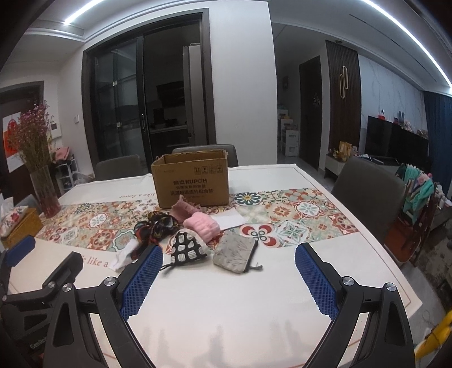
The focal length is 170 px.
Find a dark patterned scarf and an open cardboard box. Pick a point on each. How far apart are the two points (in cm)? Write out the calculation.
Dark patterned scarf: at (157, 226), depth ≈ 40.5 cm
Open cardboard box: at (192, 179), depth ≈ 50.1 cm
Difference across the image ≈ 14.4 cm
Depth difference = 50.1 - 40.5 = 9.6 cm
Total distance = √(difference across the image² + depth difference²) = √(14.4² + 9.6²) = 17.3 cm
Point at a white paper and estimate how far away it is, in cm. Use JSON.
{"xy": [230, 219], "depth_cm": 47.0}
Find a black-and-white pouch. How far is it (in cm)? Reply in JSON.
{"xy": [186, 248], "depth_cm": 34.4}
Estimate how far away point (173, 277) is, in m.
0.31
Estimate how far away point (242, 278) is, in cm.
30.6
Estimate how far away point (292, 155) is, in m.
3.63
